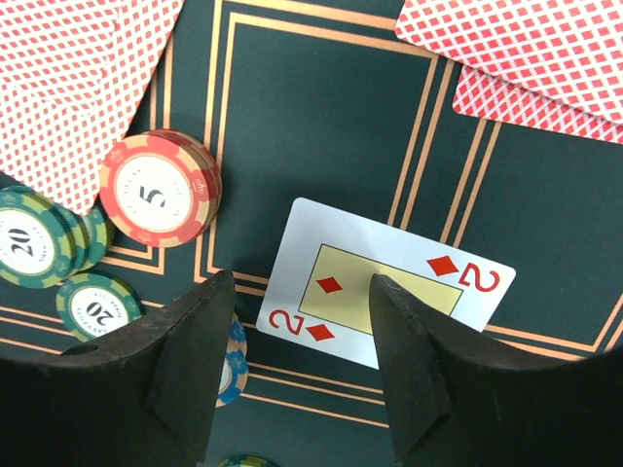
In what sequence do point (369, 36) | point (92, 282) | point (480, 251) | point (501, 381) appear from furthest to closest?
1. point (92, 282)
2. point (480, 251)
3. point (369, 36)
4. point (501, 381)

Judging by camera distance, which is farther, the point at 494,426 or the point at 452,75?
the point at 452,75

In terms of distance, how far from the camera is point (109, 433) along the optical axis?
0.200 feet

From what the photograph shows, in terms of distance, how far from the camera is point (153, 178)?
12.8 cm

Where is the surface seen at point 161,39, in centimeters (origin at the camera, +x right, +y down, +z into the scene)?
(-4.9, -6.3, 12.5)

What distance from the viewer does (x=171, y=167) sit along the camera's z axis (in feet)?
0.414

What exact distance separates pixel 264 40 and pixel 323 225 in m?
0.066

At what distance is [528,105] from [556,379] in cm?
10.4

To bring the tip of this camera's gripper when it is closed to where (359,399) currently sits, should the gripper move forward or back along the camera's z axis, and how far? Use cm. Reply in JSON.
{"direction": "forward", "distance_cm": 2.4}

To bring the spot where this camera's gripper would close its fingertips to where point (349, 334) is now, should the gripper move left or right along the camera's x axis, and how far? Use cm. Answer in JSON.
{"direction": "right", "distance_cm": 2.0}

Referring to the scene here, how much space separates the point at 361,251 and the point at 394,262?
0.013 metres

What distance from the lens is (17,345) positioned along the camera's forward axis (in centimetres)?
18.4

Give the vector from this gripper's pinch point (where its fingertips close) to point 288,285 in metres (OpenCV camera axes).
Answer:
(-0.005, 0.003, 0.006)

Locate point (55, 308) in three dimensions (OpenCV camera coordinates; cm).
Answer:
(-11.6, 3.5, 17.3)

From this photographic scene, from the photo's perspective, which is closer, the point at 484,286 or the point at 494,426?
the point at 494,426

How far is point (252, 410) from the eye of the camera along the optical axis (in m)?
0.183

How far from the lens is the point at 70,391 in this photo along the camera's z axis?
0.049 m

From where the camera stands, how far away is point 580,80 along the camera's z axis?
4.33 inches

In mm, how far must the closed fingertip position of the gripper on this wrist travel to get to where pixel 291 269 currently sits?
7

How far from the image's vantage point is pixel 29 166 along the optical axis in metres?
0.137

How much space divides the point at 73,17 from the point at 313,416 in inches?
7.29

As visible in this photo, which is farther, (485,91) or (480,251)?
(480,251)

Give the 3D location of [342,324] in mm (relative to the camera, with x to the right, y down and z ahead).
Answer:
(14, 38, 160)

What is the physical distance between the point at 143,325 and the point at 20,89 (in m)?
0.103

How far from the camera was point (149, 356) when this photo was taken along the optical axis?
0.072 metres

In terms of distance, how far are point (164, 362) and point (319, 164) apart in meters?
0.083

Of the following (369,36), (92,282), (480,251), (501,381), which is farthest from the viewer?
(92,282)
